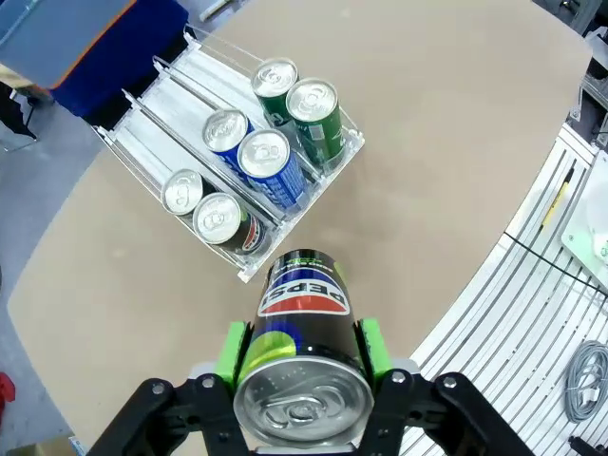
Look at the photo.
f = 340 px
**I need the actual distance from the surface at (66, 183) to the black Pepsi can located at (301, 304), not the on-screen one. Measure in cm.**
Around 205.5 cm

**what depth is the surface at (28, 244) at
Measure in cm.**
Around 158.8 cm

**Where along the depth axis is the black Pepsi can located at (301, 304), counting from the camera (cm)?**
Around 12.8 cm

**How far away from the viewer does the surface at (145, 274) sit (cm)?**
Around 46.7 cm

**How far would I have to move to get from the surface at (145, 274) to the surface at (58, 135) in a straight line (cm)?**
Around 195.8 cm

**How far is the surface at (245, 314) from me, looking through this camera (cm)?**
Around 43.1 cm

